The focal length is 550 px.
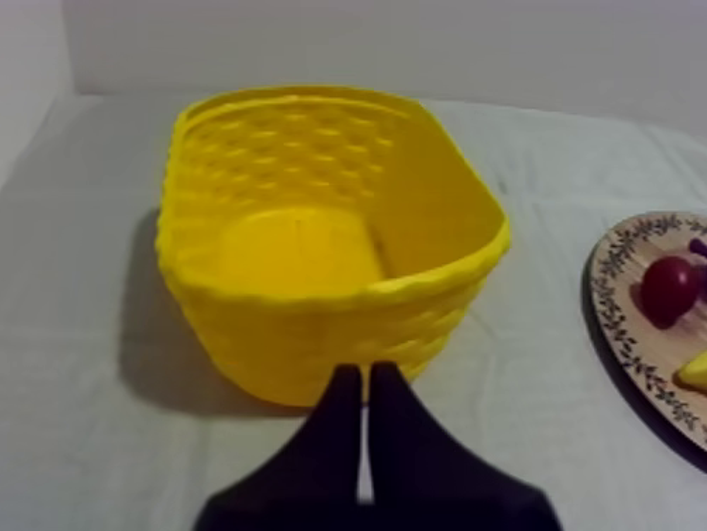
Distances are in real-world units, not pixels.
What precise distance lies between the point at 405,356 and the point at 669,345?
24.0 cm

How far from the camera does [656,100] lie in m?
0.683

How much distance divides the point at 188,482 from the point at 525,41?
0.631 m

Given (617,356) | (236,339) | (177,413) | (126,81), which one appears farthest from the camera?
(126,81)

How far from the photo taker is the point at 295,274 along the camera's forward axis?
41.5 centimetres

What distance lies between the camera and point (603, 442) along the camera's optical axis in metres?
0.317

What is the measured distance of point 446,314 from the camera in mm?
282

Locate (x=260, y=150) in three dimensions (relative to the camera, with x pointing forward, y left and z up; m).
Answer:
(0.435, 0.076, 0.094)

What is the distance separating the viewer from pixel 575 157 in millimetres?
603

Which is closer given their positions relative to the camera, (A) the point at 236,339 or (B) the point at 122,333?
(A) the point at 236,339

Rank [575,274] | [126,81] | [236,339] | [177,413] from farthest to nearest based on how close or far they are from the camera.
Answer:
[126,81] > [575,274] > [177,413] > [236,339]

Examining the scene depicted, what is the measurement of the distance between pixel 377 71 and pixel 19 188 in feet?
1.472

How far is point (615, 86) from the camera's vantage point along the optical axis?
674 millimetres

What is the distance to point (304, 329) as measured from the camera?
0.253 m

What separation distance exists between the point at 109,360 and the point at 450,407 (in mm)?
230

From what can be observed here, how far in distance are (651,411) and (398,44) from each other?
0.511m

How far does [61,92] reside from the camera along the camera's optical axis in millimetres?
622

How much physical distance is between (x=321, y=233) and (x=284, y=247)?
3.5cm

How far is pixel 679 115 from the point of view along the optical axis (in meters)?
0.695

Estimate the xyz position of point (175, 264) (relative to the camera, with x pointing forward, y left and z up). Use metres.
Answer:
(0.249, 0.084, 0.000)

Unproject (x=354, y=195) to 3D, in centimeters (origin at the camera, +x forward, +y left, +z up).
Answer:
(47.1, -0.1, 6.0)

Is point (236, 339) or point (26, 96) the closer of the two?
point (236, 339)
